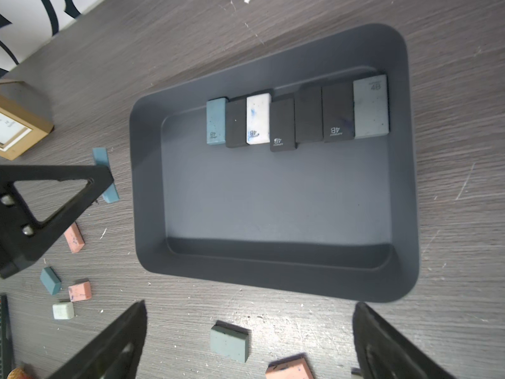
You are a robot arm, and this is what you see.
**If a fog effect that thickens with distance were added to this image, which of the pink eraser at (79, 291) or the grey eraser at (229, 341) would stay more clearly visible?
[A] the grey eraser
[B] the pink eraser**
[A] the grey eraser

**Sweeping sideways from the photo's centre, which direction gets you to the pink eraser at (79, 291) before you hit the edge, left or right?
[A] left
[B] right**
[A] left

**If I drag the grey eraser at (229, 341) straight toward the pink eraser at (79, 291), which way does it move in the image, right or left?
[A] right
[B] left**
[B] left

